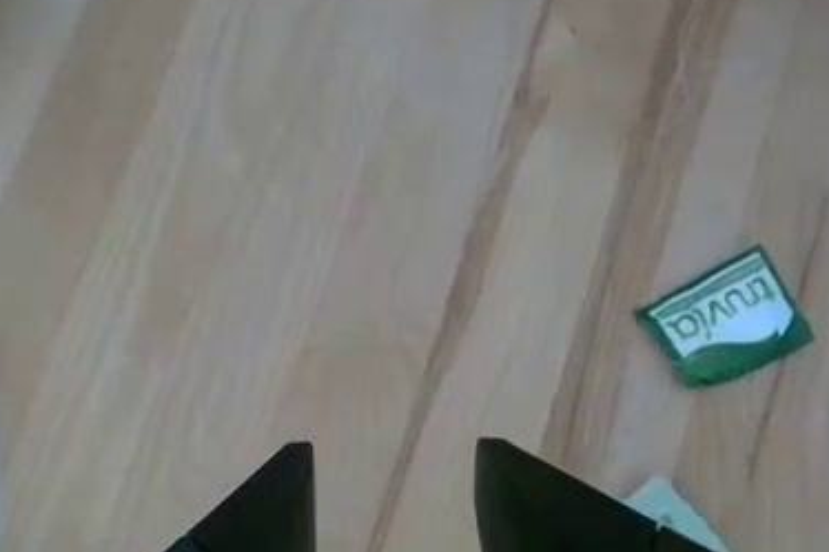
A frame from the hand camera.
Input: I'm curious how wide the dark green packet at column 725, row 322 is. Report lengths in cm. Reply in plain English.
Output: Roughly 5.0 cm.
